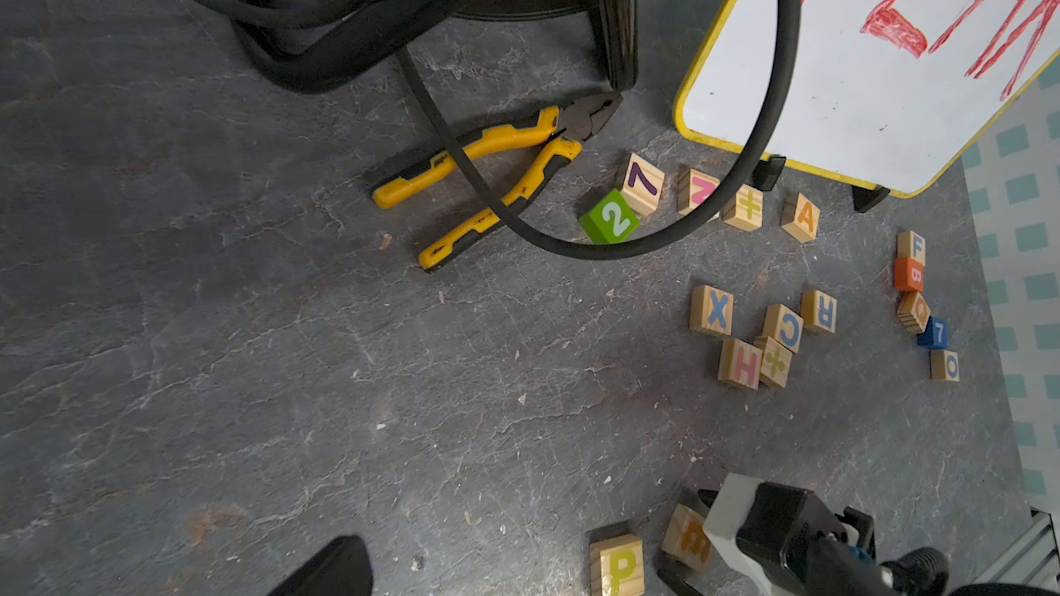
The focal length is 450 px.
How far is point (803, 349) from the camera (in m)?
0.393
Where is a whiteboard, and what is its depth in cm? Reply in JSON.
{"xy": [943, 6], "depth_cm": 31.5}
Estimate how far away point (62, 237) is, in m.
0.181
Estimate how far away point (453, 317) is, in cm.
25.2
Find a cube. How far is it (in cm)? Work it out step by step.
Position in the image: (643, 177)
Edge pixels: (634, 210), (649, 163)
Span in pixels = sqrt((649 - 634)^2 + (210 - 163)^2) = 49 px
Real span: about 3.4 cm
Depth = focal length * real span / span in pixels = 450 * 3.4 / 49 = 31.2 cm
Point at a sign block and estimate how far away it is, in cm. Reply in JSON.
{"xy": [611, 222], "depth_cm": 29.3}
